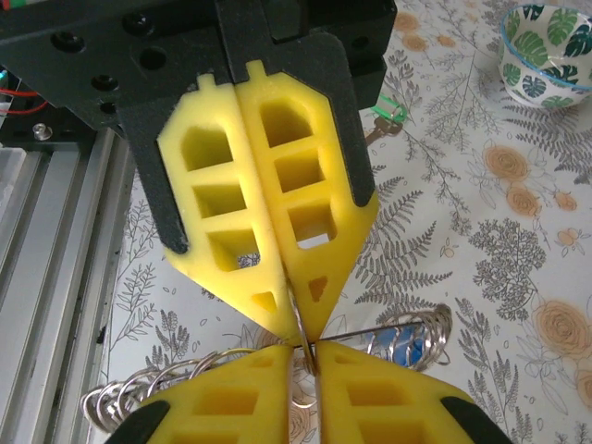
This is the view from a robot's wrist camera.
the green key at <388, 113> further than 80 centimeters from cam no
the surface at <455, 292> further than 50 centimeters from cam no
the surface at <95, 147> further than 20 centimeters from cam yes
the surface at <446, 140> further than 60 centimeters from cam no
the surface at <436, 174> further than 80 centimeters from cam no
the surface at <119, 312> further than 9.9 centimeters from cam yes
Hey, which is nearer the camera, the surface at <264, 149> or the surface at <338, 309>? The surface at <264, 149> is in front.
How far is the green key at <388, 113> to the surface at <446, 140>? About 5.8 centimeters, straight-line.
